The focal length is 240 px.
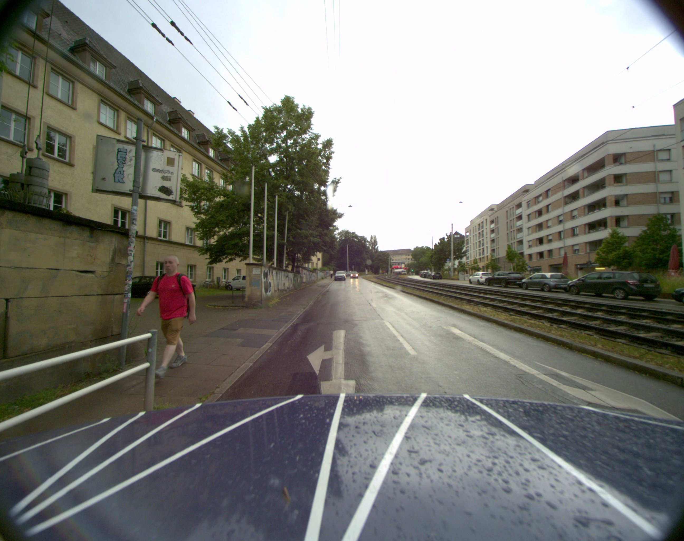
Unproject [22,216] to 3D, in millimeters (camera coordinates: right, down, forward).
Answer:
(-4122, -721, 3081)

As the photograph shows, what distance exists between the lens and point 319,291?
18.4 m

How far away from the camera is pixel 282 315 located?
926 cm

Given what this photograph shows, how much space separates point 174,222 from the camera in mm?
23535

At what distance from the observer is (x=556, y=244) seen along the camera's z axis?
4377 cm

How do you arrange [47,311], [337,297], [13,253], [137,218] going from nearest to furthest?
[13,253] → [47,311] → [337,297] → [137,218]

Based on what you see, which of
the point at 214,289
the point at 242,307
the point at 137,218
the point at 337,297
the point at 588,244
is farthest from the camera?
the point at 588,244

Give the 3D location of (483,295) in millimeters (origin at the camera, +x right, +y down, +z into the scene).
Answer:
(9026, 1454, 15499)

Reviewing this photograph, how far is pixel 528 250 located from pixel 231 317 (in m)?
63.1

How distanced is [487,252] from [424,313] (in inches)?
3096

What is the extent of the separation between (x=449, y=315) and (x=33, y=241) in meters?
9.49

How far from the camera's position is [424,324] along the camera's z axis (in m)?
7.34

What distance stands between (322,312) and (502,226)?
71475 millimetres

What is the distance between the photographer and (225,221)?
52.4ft

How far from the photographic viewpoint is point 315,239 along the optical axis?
19969mm

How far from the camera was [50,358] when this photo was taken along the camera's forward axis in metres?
2.85

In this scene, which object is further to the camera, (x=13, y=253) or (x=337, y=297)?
(x=337, y=297)

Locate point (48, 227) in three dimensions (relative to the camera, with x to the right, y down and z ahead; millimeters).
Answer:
(-3420, -535, 2791)

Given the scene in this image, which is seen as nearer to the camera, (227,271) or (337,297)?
(337,297)

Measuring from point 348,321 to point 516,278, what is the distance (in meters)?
21.8

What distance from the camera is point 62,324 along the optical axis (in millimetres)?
2988

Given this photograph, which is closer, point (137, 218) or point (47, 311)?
point (47, 311)

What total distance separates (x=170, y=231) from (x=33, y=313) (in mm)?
24623
